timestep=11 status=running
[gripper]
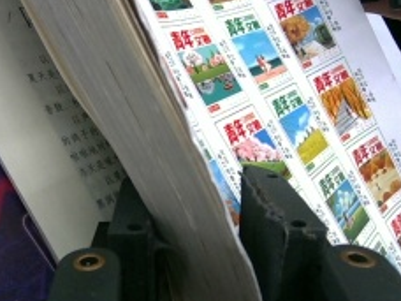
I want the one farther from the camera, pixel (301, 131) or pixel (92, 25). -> pixel (301, 131)
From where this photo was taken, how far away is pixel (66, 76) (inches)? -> 3.5 inches
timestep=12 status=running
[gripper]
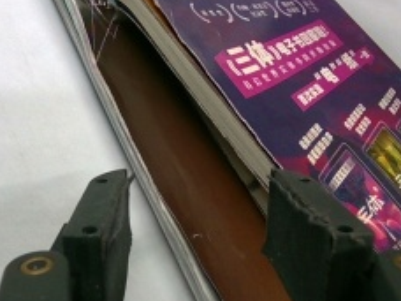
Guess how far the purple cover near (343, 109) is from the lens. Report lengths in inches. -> 8.3 inches
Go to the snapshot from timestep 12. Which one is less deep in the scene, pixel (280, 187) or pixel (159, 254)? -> pixel (280, 187)
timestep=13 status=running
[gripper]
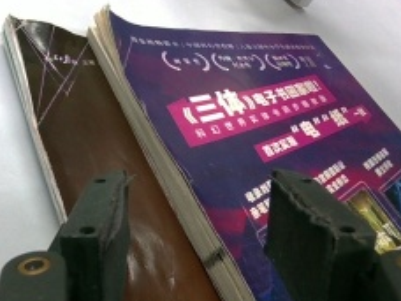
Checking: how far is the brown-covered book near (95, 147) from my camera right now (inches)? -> 6.1 inches
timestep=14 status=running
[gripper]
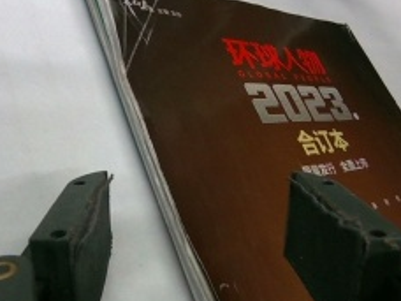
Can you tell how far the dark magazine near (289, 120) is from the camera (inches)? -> 7.6 inches
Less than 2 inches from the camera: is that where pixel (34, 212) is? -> no
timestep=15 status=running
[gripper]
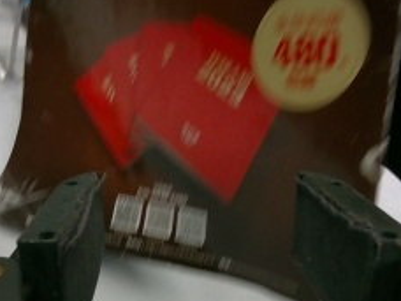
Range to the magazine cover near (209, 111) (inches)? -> 6.8 inches
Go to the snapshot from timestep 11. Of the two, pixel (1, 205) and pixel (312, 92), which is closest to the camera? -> pixel (1, 205)
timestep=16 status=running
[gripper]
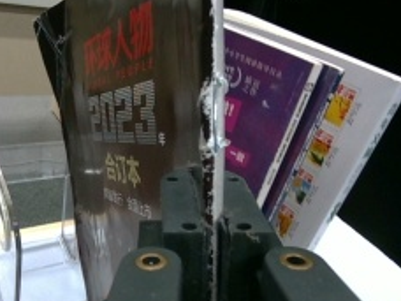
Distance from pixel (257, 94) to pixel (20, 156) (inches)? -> 9.0 inches
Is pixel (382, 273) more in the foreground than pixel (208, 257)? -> no
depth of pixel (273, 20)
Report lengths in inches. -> 55.4 inches
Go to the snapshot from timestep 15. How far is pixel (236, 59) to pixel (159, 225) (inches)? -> 3.3 inches
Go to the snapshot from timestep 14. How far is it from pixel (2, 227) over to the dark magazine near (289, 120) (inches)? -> 5.5 inches
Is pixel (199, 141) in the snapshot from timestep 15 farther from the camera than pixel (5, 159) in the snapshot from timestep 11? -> yes
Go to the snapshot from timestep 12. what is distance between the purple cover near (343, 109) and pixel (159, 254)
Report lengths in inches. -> 5.2 inches
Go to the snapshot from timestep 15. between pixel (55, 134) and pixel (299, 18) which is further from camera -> pixel (55, 134)
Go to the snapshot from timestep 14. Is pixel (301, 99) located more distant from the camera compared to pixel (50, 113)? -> yes
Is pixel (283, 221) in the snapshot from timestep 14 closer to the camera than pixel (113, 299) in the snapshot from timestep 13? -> no
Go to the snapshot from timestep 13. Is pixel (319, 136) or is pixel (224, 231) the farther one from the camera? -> pixel (319, 136)
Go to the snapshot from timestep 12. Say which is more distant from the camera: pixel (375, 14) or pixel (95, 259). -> pixel (375, 14)
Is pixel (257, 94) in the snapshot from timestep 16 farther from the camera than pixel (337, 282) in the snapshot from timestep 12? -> yes
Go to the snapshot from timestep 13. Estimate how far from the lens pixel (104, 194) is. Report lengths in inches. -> 3.4 inches
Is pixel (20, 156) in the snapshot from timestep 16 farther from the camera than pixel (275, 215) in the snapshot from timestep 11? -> yes
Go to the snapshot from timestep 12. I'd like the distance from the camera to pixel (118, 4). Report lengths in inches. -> 7.2 inches
